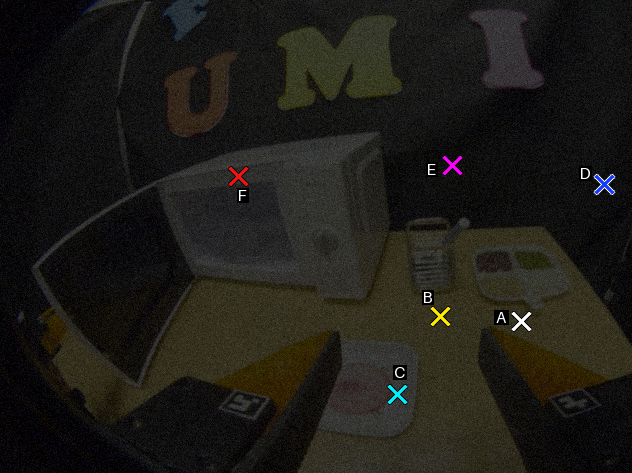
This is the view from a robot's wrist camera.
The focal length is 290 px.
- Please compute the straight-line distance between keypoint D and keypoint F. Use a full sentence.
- Going straight from keypoint D to keypoint F covers 87.5 cm.
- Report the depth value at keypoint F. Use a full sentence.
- The camera's distance to keypoint F comes out to 40.9 cm.
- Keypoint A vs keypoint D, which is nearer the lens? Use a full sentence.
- Between keypoint A and keypoint D, the lens is nearest to keypoint A.
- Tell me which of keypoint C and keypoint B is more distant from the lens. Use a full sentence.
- Looking at keypoint C and keypoint B, the one further back is keypoint B.
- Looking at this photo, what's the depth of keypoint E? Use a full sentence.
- The camera is separated from keypoint E by 62.0 cm.
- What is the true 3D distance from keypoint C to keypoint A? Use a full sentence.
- Taking depth into account, keypoint C and keypoint A are 20.3 cm apart.
